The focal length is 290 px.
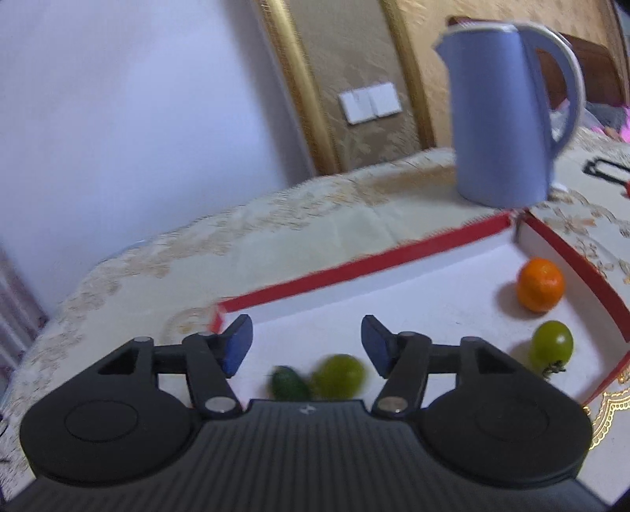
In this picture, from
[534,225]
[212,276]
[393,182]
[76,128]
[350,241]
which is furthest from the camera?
[76,128]

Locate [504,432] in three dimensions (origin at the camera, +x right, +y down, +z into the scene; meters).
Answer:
(0.043, 0.040, 0.044)

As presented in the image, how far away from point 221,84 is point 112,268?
574 mm

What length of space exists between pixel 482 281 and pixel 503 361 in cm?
18.2

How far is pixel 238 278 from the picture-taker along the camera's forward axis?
36.5 centimetres

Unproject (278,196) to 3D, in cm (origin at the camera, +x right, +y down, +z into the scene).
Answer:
(-5.7, -10.4, 56.8)

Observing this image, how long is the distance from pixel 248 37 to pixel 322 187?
1.808 ft

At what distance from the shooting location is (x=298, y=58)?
0.649 m

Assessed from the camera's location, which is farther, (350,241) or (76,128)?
(76,128)

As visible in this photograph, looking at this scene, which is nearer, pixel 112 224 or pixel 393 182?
pixel 393 182

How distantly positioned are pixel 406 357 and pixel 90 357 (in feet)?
1.370

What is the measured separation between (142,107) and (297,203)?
603mm

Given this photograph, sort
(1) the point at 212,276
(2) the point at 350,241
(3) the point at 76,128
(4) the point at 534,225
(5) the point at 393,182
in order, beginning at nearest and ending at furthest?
(4) the point at 534,225, (2) the point at 350,241, (1) the point at 212,276, (5) the point at 393,182, (3) the point at 76,128

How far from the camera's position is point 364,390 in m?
0.176

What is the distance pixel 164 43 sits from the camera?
0.622 meters

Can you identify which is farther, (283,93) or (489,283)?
(283,93)

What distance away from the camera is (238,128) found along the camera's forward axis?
2.598 feet

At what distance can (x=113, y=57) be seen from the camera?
589mm

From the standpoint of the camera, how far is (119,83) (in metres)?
0.634

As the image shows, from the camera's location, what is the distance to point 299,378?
183 millimetres

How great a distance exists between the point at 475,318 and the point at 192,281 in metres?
0.353

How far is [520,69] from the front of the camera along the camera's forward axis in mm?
219

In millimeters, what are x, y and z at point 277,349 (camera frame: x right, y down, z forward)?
(-27, 86, 243)
